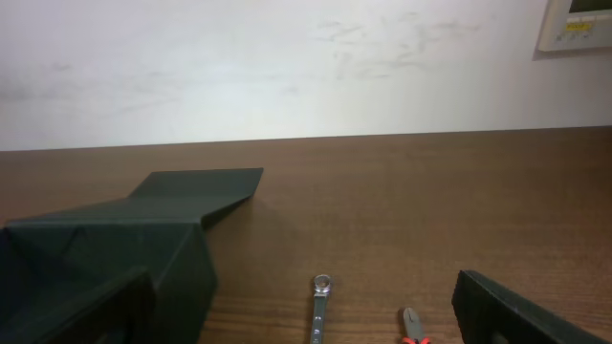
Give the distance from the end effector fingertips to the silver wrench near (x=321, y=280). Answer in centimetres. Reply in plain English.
The gap is 25.1 cm.
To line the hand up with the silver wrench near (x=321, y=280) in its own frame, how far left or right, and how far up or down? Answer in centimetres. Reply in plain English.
Shift 1.9 cm right and 17.3 cm down.
